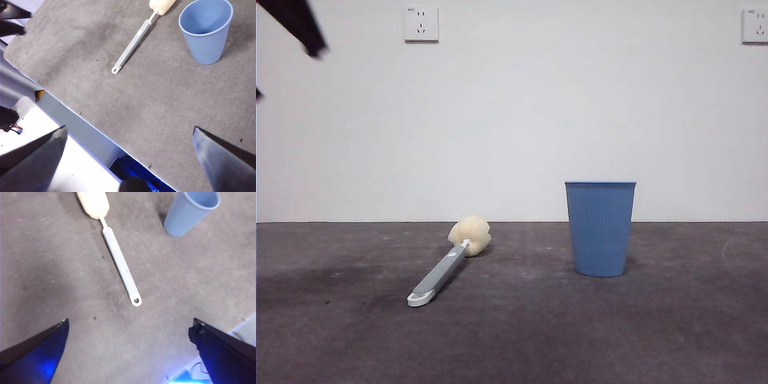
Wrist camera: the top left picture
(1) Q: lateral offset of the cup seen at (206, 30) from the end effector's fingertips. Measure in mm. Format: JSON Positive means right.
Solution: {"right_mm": 148}
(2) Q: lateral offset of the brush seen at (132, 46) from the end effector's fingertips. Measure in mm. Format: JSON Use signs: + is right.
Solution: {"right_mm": 3}
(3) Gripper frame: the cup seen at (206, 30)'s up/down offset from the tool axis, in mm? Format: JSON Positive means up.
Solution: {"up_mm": 63}
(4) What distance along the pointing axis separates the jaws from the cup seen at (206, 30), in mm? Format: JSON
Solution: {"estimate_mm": 262}
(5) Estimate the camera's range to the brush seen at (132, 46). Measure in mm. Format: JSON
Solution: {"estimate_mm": 452}
